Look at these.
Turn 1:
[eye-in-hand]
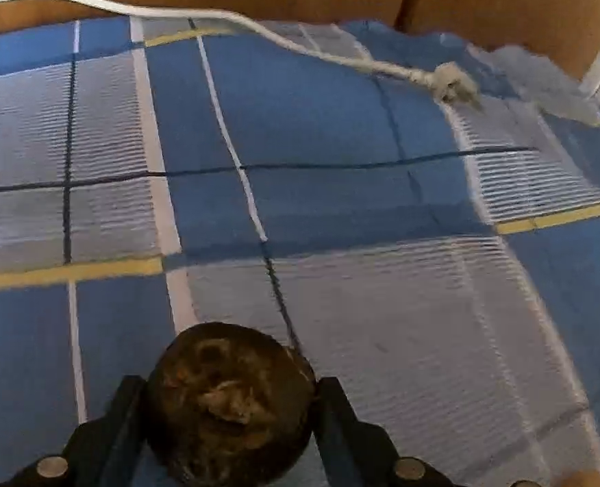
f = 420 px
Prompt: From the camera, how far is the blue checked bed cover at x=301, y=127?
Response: Estimated at 22 cm.

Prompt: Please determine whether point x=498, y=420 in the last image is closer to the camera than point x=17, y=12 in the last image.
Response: Yes

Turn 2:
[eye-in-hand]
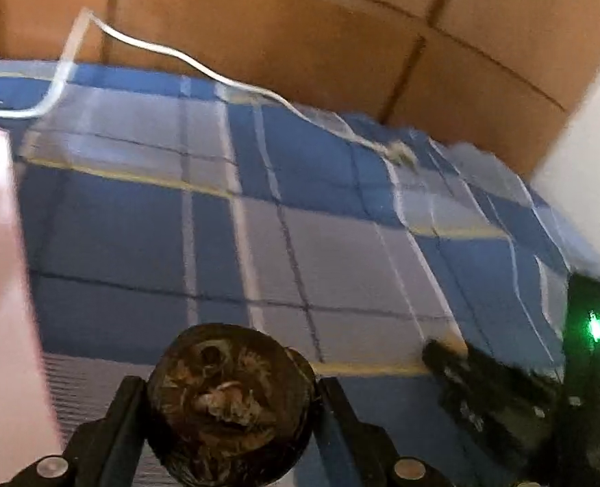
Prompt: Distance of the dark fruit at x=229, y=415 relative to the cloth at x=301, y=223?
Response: They're about 26 cm apart.

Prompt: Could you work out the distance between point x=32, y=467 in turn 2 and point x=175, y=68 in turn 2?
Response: My estimate is 49 cm.

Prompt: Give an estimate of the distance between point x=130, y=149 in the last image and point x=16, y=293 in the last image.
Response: That's roughly 17 cm.

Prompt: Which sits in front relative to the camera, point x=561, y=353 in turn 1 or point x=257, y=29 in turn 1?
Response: That's point x=561, y=353 in turn 1.

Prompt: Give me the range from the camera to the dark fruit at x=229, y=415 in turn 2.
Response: Roughly 9 cm.

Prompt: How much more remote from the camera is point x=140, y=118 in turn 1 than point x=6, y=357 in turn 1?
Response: Depth difference is 8 cm.

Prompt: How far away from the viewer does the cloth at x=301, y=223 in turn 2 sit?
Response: It's roughly 34 cm from the lens.

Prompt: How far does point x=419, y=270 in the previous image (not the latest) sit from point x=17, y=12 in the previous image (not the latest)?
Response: roughly 31 cm

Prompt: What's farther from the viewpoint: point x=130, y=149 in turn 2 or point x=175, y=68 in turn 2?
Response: It's point x=175, y=68 in turn 2.

